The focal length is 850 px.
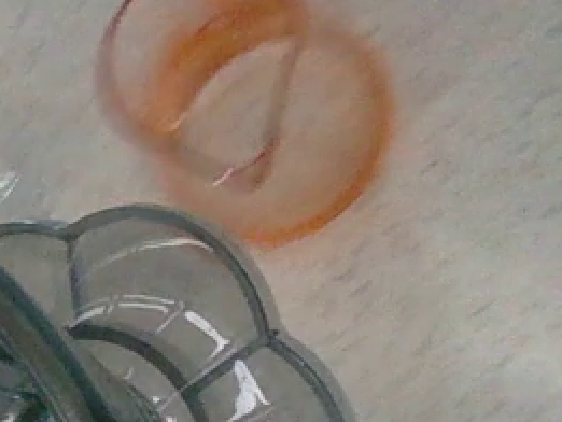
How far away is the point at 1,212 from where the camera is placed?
398 mm

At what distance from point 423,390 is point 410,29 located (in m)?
0.148

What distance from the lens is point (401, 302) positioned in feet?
1.082

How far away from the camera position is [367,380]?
0.325m

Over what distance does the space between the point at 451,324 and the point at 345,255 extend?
0.158 feet

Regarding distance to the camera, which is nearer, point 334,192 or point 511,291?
point 511,291

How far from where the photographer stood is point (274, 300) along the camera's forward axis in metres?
0.345

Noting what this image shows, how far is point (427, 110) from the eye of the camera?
0.349 meters

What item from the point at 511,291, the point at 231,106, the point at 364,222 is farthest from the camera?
the point at 231,106

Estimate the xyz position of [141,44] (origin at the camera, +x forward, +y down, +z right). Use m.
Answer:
(0.401, -0.080, -0.067)

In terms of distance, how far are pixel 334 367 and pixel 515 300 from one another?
0.230 feet

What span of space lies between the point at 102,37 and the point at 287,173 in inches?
4.93

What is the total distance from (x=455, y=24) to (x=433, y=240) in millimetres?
91

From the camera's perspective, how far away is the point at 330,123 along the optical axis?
14.16 inches

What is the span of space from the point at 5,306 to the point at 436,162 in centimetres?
27.9

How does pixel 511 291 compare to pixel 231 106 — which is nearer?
pixel 511 291

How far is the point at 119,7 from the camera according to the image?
0.412 m

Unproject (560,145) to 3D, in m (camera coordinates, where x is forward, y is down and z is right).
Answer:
(0.330, -0.024, 0.102)

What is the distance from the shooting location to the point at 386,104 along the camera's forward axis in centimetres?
35.4

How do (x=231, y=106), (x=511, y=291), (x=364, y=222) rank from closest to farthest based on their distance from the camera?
1. (x=511, y=291)
2. (x=364, y=222)
3. (x=231, y=106)

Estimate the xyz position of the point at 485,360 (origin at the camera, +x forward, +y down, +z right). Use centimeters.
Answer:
(31.5, 5.4, 7.2)

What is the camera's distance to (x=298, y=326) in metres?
0.338
